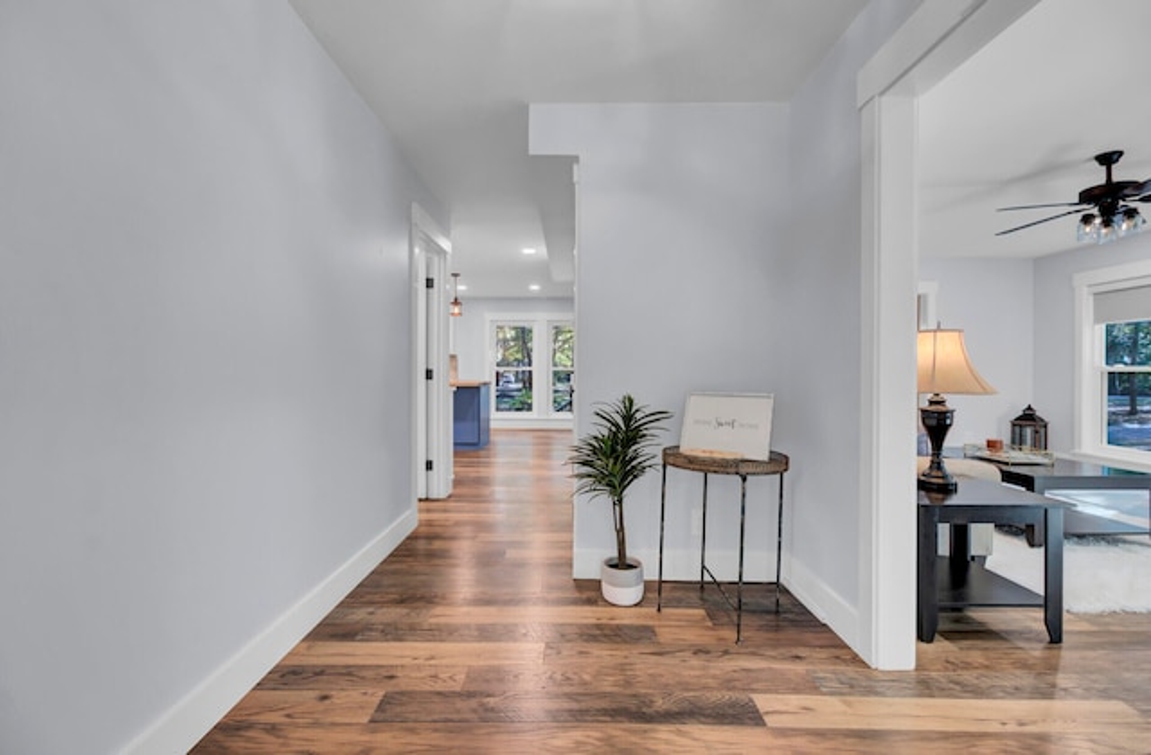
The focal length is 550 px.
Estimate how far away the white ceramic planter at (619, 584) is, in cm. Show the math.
Edges: (627, 556), (626, 606)
Actual size: about 23.3 cm
Size in the image = sqrt((627 - 626)^2 + (606 - 556)^2) = 50 px
Distance = focal length * actual size / size in the image = 550 * 23.3 / 50 = 256.3 cm
